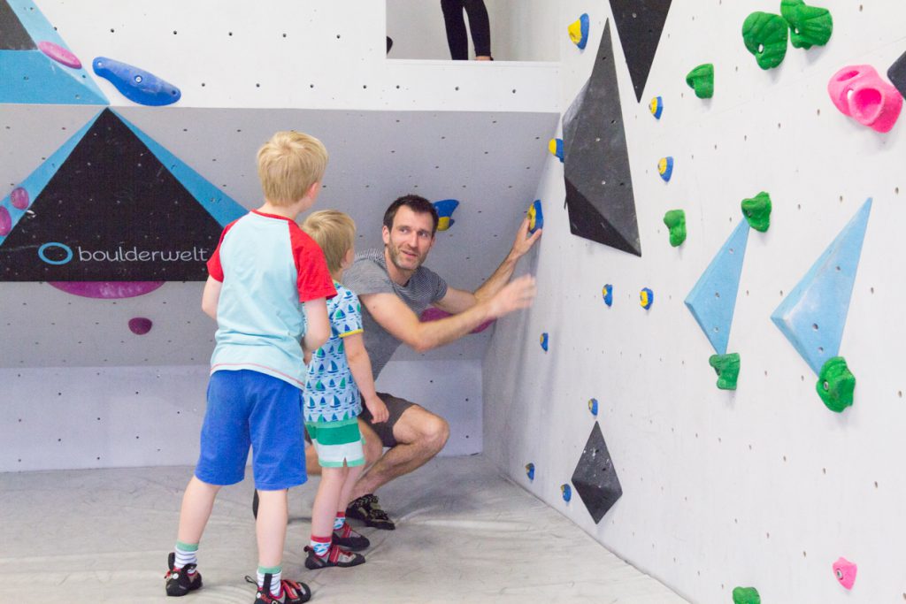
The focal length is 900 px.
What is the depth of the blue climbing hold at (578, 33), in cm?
227.7
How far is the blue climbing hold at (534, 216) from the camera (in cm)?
277.5
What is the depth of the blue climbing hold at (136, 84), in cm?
235.2
